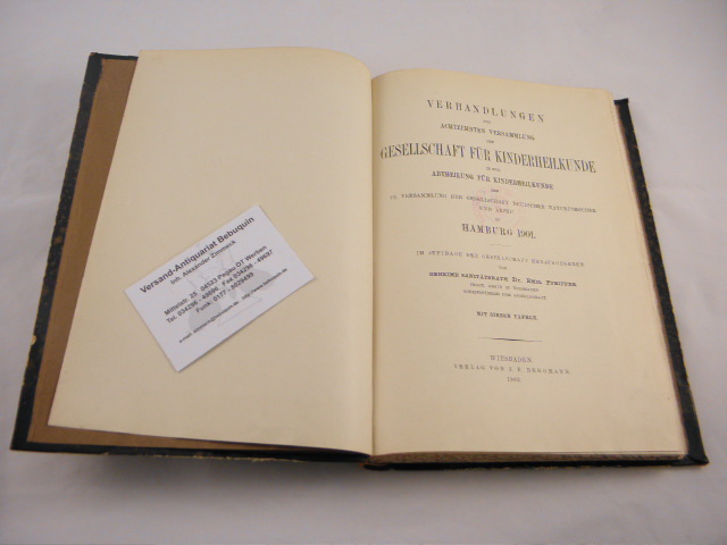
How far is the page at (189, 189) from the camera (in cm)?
40.0
